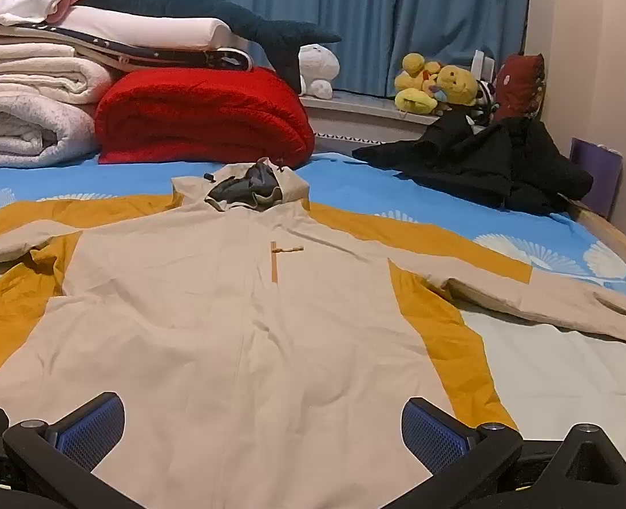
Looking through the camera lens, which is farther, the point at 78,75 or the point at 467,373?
the point at 78,75

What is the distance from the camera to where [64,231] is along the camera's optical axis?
0.593m

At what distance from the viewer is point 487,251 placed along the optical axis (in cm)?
74.8

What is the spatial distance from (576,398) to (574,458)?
0.454 meters

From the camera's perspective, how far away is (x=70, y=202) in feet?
2.354

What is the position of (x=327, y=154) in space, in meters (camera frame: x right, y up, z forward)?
(0.045, 0.301, 1.263)

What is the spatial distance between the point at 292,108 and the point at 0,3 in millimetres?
1082

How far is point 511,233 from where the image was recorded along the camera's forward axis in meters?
0.914

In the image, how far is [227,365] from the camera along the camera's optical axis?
0.361 metres

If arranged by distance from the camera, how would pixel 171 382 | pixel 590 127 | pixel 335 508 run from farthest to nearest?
pixel 590 127
pixel 171 382
pixel 335 508

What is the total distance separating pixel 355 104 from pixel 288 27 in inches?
19.28

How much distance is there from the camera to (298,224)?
0.745m

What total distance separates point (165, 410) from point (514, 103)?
170.6 centimetres

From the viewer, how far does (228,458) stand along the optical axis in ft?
0.934

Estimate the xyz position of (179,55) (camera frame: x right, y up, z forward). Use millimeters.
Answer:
(-351, 561, 1059)

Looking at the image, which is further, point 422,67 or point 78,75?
point 422,67

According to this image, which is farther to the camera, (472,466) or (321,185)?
(321,185)

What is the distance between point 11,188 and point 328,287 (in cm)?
82.3

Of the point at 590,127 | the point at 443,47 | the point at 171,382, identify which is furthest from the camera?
the point at 443,47

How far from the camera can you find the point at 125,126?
1.023 metres

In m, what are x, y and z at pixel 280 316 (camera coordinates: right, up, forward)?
(-0.036, -0.069, 0.469)

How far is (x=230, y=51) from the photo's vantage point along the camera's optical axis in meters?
1.088

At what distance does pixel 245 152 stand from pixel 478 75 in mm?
1383
